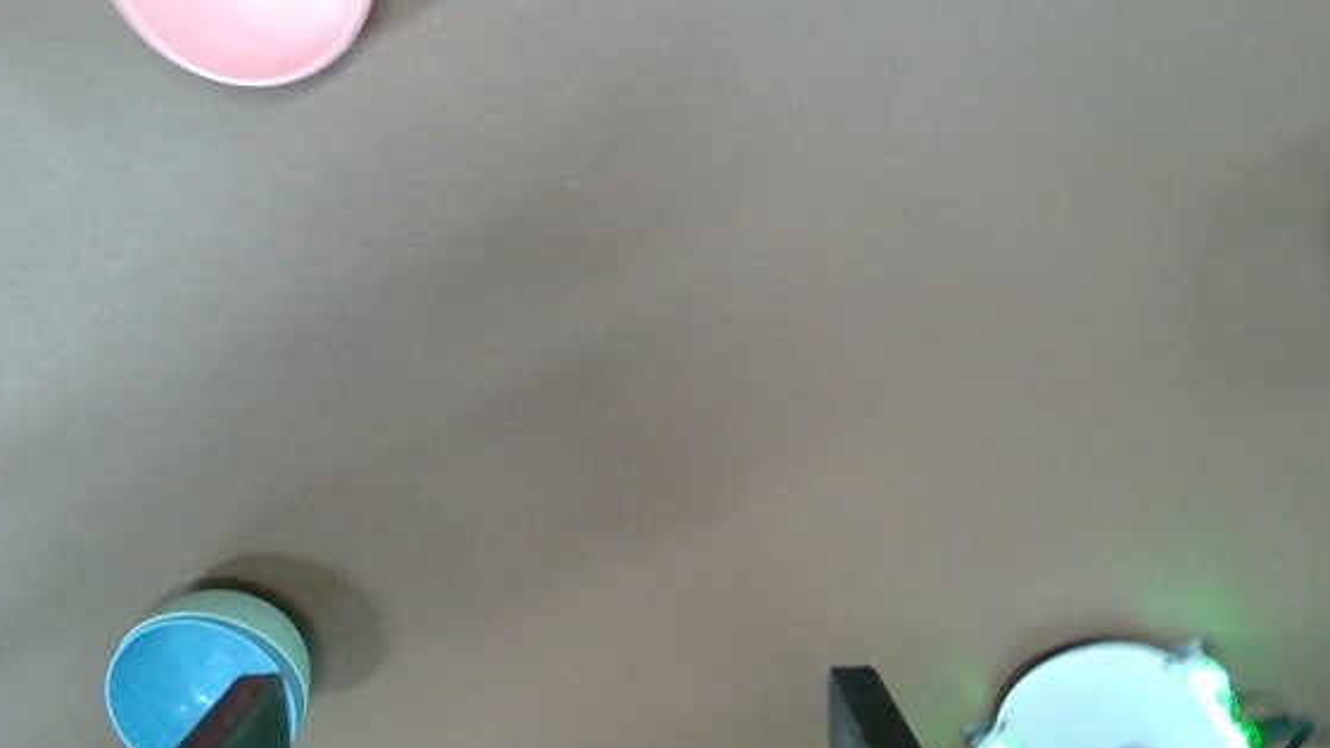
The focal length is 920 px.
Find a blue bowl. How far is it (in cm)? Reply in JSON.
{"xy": [203, 639], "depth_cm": 66.6}
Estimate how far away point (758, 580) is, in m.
0.657
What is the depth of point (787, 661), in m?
0.688
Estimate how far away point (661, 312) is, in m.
0.570
